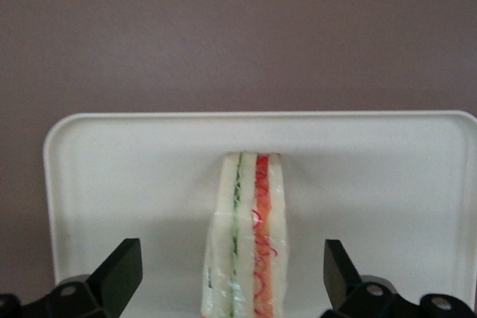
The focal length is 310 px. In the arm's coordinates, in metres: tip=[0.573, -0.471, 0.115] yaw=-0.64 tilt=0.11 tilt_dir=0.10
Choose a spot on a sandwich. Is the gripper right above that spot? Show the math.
Sandwich: at (246, 245)
Where the gripper would land: (234, 217)
Error right in the picture: about 0.008 m
Error up in the picture: about -0.017 m
Picture right, in the arm's axes = (cos(yaw), sin(yaw)) = (cos(-0.64), sin(-0.64)) = (0.802, -0.597)
Picture up, in the arm's axes = (-sin(yaw), cos(yaw)) = (0.597, 0.802)
Move = error right * picture right + error up * picture up = 0.008 * (0.802, -0.597) + (-0.017) * (0.597, 0.802) = (-0.004, -0.018) m
Goal = tip + move = (0.573, -0.471) + (-0.004, -0.018) = (0.569, -0.489) m
Distance to move = sqrt((-0.004)^2 + (-0.018)^2) = 0.018 m
Lined up (within 0.02 m)? 0.018 < 0.02, so yes
